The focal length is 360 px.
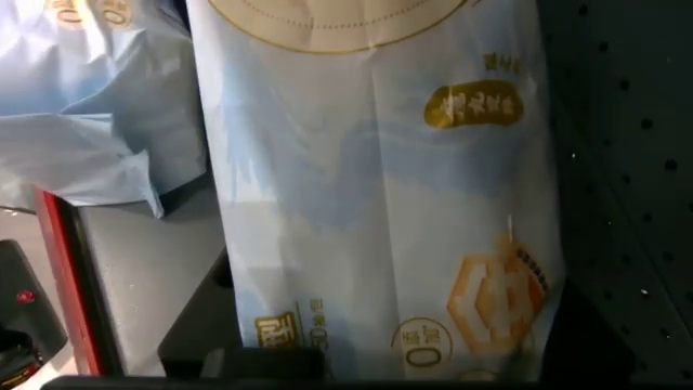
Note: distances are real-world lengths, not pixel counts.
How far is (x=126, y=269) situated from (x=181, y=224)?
33 millimetres

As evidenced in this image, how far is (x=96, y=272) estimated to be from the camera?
176 millimetres

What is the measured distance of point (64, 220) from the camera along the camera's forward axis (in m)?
0.183

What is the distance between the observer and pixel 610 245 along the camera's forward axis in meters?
0.210

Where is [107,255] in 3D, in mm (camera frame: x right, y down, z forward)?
(-117, 30, 179)

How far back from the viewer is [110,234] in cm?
18.1

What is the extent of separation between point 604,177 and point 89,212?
0.281m

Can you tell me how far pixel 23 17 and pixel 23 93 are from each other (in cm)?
2.2

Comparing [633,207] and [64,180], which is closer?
[64,180]

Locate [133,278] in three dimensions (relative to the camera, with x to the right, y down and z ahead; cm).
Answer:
(-10.4, 4.2, 17.8)

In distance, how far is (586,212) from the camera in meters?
0.215

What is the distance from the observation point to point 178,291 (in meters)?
0.181

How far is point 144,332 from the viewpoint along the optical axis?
173mm

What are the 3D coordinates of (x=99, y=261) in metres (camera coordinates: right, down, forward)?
(-0.121, 0.033, 0.177)

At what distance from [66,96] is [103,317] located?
112 millimetres

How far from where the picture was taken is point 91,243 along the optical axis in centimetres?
17.9

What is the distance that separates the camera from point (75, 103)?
0.115 meters

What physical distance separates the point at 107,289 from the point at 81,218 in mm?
40
